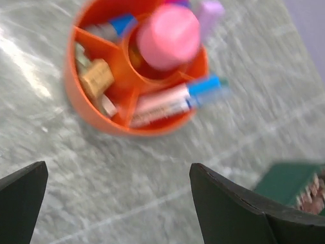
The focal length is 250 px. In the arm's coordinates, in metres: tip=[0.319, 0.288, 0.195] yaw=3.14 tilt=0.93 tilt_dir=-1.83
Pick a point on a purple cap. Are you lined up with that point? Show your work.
Purple cap: pixel (210, 13)
Spot straight below the gripper: (76, 152)
Offset right in the image ≈ 0.101 m
Offset up in the image ≈ 0.131 m
Image right, in the arm's axes = (cos(yaw), sin(yaw)) = (cos(3.14), sin(3.14)) = (-1.000, 0.002)
Image up, in the arm's axes = (-sin(yaw), cos(yaw)) = (-0.002, -1.000)
Move = offset right * image right + offset up * image up = 0.101 * (-1.000, 0.002) + 0.131 * (-0.002, -1.000) = (-0.101, -0.131) m
New position = tip + move = (0.319, 0.288) + (-0.101, -0.131) = (0.218, 0.157) m
Distance to move = sqrt((-0.101)^2 + (-0.131)^2) = 0.165 m
Lined up (within 0.02 m)? 0.165 >= 0.02, so no
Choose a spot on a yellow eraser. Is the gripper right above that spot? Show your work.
Yellow eraser: pixel (96, 77)
Spot straight below the gripper: (76, 152)
Offset right in the image ≈ 0.008 m
Offset up in the image ≈ 0.077 m
Image right, in the arm's axes = (cos(yaw), sin(yaw)) = (cos(3.14), sin(3.14)) = (-1.000, 0.002)
Image up, in the arm's axes = (-sin(yaw), cos(yaw)) = (-0.002, -1.000)
Move = offset right * image right + offset up * image up = 0.008 * (-1.000, 0.002) + 0.077 * (-0.002, -1.000) = (-0.008, -0.077) m
New position = tip + move = (0.319, 0.288) + (-0.008, -0.077) = (0.311, 0.211) m
Distance to move = sqrt((-0.008)^2 + (-0.077)^2) = 0.077 m
Lined up (within 0.02 m)? 0.077 >= 0.02, so no
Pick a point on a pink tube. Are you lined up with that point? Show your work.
Pink tube: pixel (167, 38)
Spot straight below the gripper: (76, 152)
Offset right in the image ≈ 0.047 m
Offset up in the image ≈ 0.093 m
Image right, in the arm's axes = (cos(yaw), sin(yaw)) = (cos(3.14), sin(3.14)) = (-1.000, 0.002)
Image up, in the arm's axes = (-sin(yaw), cos(yaw)) = (-0.002, -1.000)
Move = offset right * image right + offset up * image up = 0.047 * (-1.000, 0.002) + 0.093 * (-0.002, -1.000) = (-0.047, -0.093) m
New position = tip + move = (0.319, 0.288) + (-0.047, -0.093) = (0.272, 0.195) m
Distance to move = sqrt((-0.047)^2 + (-0.093)^2) = 0.104 m
Lined up (within 0.02 m)? 0.104 >= 0.02, so no
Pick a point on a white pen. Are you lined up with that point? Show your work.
White pen: pixel (172, 100)
Spot straight below the gripper: (76, 152)
Offset right in the image ≈ 0.086 m
Offset up in the image ≈ 0.058 m
Image right, in the arm's axes = (cos(yaw), sin(yaw)) = (cos(3.14), sin(3.14)) = (-1.000, 0.002)
Image up, in the arm's axes = (-sin(yaw), cos(yaw)) = (-0.002, -1.000)
Move = offset right * image right + offset up * image up = 0.086 * (-1.000, 0.002) + 0.058 * (-0.002, -1.000) = (-0.086, -0.058) m
New position = tip + move = (0.319, 0.288) + (-0.086, -0.058) = (0.233, 0.230) m
Distance to move = sqrt((-0.086)^2 + (-0.058)^2) = 0.104 m
Lined up (within 0.02 m)? 0.104 >= 0.02, so no
